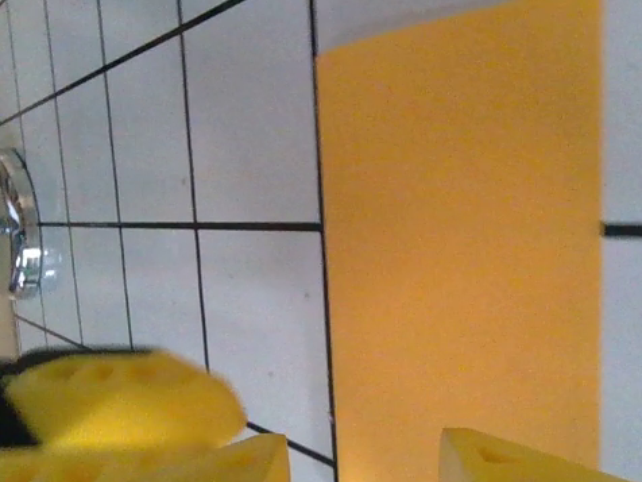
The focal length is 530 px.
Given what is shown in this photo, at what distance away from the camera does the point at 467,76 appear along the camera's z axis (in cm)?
15.9

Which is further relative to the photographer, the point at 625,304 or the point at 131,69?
the point at 131,69

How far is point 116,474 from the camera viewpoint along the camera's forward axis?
0.355 feet

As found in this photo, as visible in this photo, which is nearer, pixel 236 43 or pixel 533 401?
pixel 533 401

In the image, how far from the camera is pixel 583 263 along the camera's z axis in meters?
0.137

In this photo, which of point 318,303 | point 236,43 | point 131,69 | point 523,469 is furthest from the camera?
point 131,69

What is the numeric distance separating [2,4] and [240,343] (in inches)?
17.28

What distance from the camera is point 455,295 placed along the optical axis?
0.169 metres

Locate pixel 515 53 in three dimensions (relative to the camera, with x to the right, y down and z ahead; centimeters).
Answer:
(5.4, -5.2, 14.6)

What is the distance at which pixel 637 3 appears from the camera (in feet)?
0.404

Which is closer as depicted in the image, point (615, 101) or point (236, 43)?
point (615, 101)

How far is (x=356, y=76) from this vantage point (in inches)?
7.54

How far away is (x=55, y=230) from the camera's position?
1.521ft

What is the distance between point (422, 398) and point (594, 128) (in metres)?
0.103

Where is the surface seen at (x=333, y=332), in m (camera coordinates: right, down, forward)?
(0.005, 0.037, 0.213)

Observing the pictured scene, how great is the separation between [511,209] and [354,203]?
0.209 ft

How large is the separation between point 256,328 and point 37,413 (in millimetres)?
119

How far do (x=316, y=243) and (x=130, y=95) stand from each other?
0.603ft

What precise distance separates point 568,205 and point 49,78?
0.426 m

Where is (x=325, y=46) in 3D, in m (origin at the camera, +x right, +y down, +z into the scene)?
(0.002, -0.072, 0.202)

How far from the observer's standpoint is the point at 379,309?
194 millimetres

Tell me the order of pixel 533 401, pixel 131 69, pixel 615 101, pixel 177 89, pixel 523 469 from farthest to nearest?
pixel 131 69, pixel 177 89, pixel 533 401, pixel 615 101, pixel 523 469

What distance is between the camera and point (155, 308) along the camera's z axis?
0.334m
